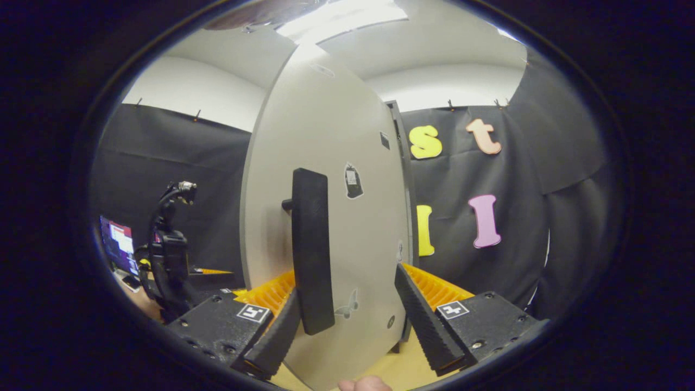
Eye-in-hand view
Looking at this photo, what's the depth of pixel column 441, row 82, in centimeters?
78.3

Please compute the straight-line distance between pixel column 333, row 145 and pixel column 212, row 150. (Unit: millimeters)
1063

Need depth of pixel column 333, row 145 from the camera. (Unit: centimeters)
20.1

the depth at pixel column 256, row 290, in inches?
3.4

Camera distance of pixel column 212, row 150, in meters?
0.794

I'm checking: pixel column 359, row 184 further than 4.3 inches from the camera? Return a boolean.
true

